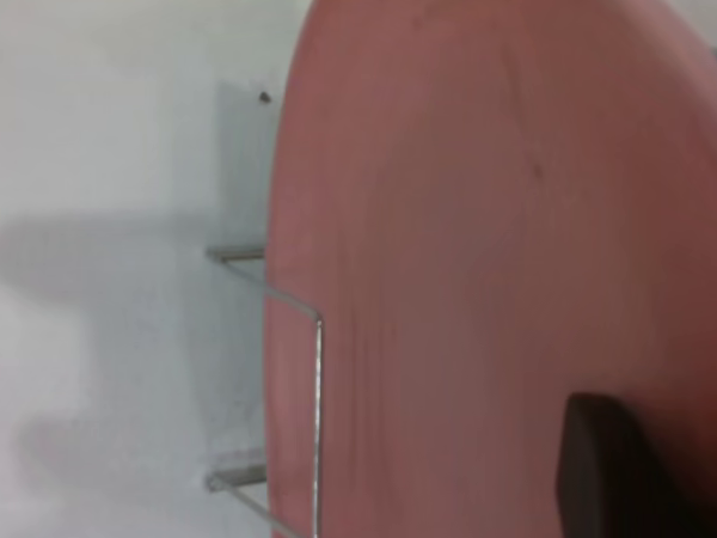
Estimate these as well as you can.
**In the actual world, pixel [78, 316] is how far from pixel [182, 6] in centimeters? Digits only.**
11.9

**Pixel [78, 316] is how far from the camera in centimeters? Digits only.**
25.5

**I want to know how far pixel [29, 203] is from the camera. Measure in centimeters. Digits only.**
24.8

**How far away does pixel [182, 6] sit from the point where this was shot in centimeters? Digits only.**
26.9

